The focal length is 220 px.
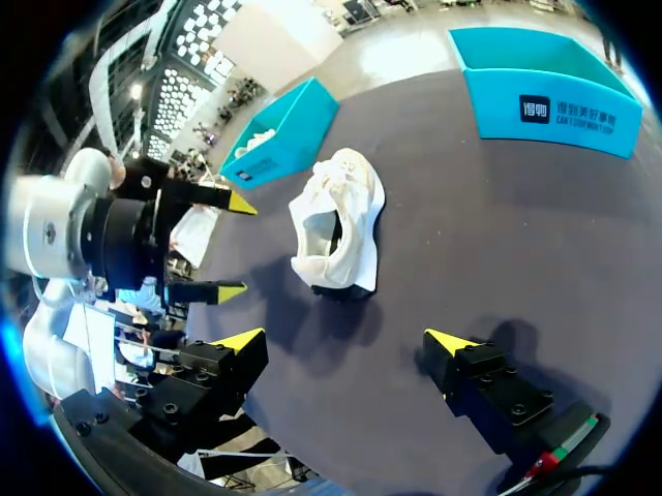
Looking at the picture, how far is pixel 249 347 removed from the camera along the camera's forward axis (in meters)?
0.087

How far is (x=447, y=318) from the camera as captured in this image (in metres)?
0.246

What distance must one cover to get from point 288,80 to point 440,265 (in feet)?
21.317

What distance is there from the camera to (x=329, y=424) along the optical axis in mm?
273

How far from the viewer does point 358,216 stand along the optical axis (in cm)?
30.2

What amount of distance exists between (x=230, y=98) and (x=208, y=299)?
798.3cm

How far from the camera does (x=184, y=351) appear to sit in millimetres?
61

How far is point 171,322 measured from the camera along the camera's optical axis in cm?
328.8

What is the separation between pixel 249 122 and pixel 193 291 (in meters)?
0.816

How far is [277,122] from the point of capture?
72.9 cm

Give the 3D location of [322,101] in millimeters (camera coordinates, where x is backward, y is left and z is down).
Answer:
(-546, 72, -467)

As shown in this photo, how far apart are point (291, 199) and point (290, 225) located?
0.271ft

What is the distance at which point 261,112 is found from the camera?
67.6cm

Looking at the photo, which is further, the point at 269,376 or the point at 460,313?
the point at 269,376

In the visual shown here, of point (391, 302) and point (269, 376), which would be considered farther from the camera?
point (269, 376)

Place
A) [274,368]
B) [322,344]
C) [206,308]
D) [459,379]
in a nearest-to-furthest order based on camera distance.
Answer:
[459,379], [322,344], [274,368], [206,308]

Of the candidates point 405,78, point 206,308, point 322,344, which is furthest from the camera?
point 206,308

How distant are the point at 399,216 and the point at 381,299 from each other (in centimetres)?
13.4

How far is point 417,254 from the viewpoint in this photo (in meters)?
0.301

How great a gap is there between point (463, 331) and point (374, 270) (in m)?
0.154

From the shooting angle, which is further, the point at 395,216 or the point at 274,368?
the point at 274,368

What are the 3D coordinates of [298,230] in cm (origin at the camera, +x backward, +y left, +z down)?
(-32.1, 7.1, -3.5)

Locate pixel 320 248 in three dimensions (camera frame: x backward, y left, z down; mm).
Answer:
(-339, 40, -9)
